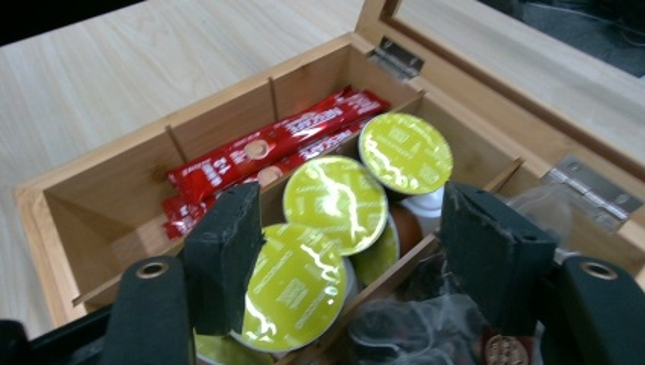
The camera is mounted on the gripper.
the point at (189, 187) range from camera (meters): 0.193
estimated 3D distance, the point at (327, 306) to the point at (390, 34) (meters): 0.185
distance from camera to the green-lidded pods at (335, 203) (meters): 0.165
